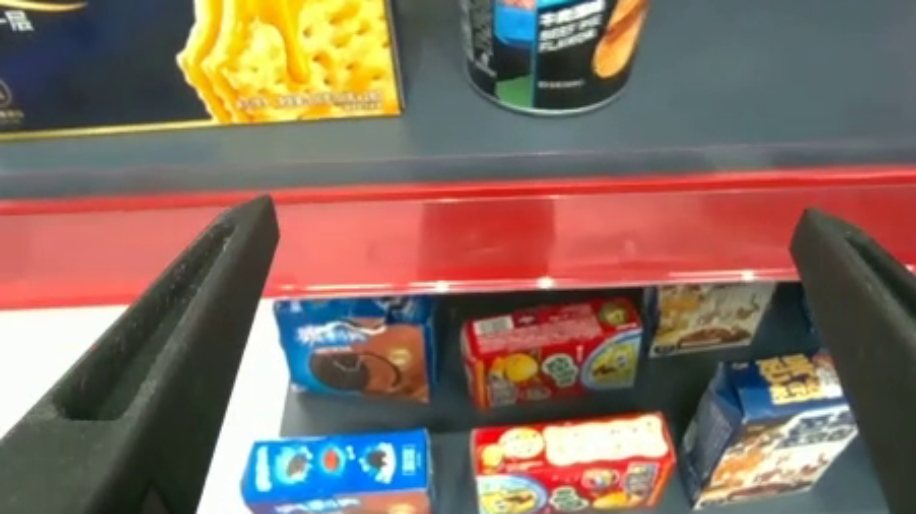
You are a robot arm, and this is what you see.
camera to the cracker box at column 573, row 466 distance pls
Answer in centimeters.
47.3 centimeters.
